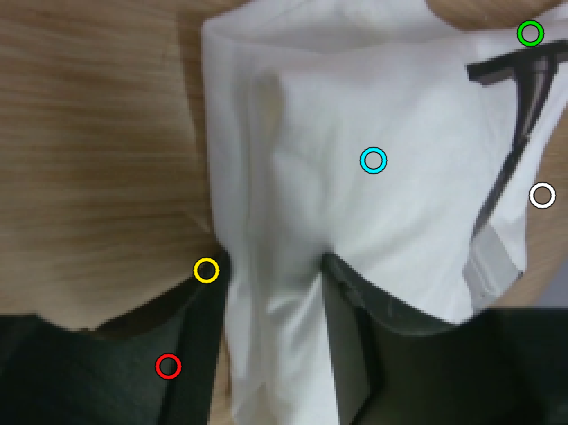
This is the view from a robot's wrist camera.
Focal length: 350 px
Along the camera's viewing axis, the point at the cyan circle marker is 13.5 cm out.
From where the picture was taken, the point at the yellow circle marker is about 11.9 cm away.
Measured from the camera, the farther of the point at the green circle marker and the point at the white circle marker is the point at the white circle marker.
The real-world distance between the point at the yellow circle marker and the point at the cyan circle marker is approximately 7.5 cm.
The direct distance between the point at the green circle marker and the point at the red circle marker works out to 21.7 cm.
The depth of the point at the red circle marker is 6.8 cm.
